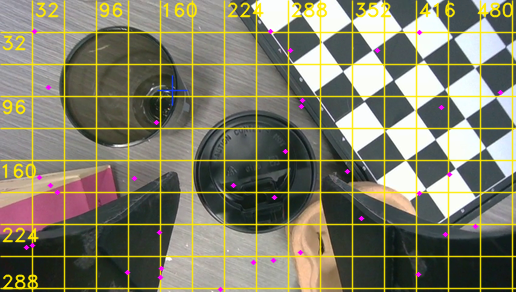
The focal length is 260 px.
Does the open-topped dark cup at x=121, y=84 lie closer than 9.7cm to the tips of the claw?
no
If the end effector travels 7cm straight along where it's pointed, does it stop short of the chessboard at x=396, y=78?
yes
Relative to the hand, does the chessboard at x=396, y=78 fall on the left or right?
Right, judging by the image.
